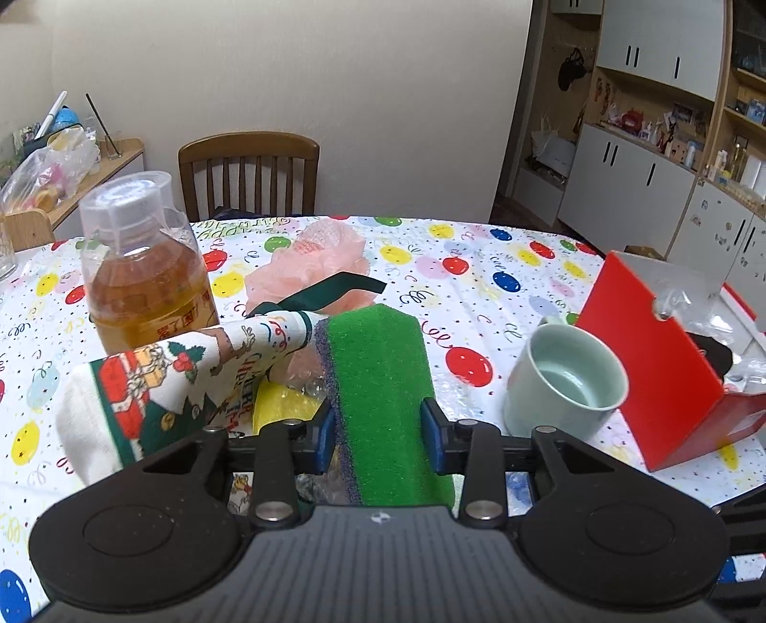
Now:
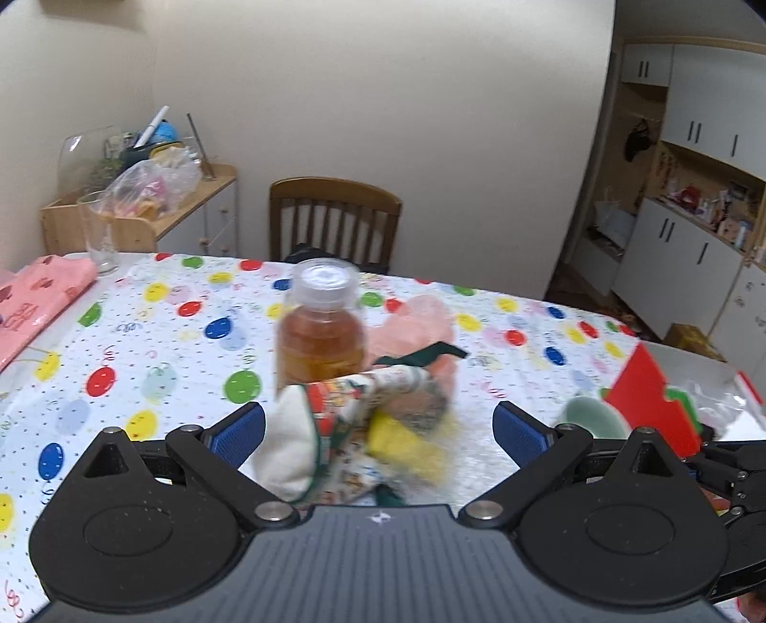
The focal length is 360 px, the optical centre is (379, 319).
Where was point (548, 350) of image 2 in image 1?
[498, 276]
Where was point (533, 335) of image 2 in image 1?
[476, 260]
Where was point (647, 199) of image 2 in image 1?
[586, 125]
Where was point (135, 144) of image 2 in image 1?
[35, 137]
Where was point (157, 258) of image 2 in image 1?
[52, 247]
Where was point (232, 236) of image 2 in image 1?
hidden
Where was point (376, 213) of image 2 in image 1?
[293, 162]
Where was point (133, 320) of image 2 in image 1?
[24, 320]
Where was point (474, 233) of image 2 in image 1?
[403, 169]
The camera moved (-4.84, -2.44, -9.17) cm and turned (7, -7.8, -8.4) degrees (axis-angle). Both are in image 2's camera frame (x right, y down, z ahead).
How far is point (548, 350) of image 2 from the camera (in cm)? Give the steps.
Match in image 1: (498, 276)
Lens distortion: too large to triangulate
Estimated depth ≈ 52.7 cm
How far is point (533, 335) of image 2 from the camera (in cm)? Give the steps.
Match in image 1: (476, 260)
Lens distortion: too large to triangulate
Estimated depth ≈ 56.1 cm
